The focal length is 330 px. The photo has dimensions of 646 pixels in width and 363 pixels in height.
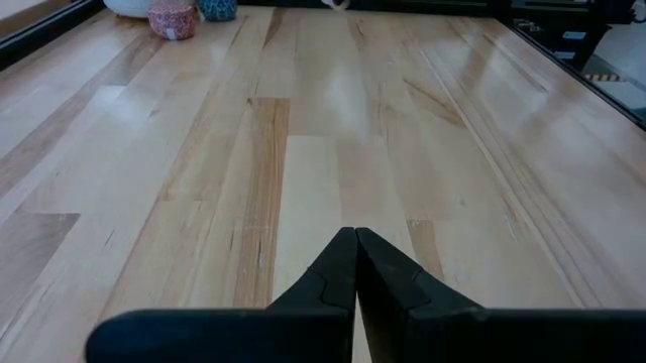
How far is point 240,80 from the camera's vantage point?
15.75 inches

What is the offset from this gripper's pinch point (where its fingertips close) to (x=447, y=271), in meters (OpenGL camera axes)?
(0.071, -0.039, -0.106)

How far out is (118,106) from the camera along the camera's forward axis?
0.343 metres

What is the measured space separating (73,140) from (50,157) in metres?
0.025

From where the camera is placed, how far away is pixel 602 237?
24.5cm

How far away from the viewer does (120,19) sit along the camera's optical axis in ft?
1.784

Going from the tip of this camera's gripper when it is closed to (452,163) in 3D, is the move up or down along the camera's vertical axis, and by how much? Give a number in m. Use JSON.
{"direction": "up", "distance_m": 0.038}

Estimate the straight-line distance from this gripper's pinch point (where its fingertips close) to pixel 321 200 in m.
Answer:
0.148

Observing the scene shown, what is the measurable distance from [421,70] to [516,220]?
0.894 feet

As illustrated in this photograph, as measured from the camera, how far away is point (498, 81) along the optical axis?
1.432 ft

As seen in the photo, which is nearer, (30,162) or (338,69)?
(30,162)

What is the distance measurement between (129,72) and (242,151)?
22.7cm

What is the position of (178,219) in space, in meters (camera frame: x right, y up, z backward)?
(-0.107, -0.025, -0.236)

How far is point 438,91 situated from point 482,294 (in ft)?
0.906

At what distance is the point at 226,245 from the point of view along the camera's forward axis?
0.725 ft

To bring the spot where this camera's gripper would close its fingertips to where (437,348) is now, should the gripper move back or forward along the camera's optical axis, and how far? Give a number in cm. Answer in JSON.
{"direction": "back", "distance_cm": 6.5}

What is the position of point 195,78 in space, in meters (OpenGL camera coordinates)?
(-0.160, 0.131, -0.398)

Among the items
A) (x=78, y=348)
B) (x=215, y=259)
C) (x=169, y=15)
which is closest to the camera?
(x=78, y=348)

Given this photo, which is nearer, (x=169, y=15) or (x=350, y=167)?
(x=350, y=167)

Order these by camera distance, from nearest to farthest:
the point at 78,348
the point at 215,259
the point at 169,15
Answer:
1. the point at 78,348
2. the point at 215,259
3. the point at 169,15

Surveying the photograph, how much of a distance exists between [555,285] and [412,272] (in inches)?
7.79

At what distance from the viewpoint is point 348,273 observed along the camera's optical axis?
0.072 m

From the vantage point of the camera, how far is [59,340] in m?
0.172

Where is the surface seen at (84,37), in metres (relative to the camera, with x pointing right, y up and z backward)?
(-0.356, 0.217, -0.477)

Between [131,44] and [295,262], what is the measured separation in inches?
17.35

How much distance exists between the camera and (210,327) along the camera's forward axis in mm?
35

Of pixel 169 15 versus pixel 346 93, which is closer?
pixel 346 93
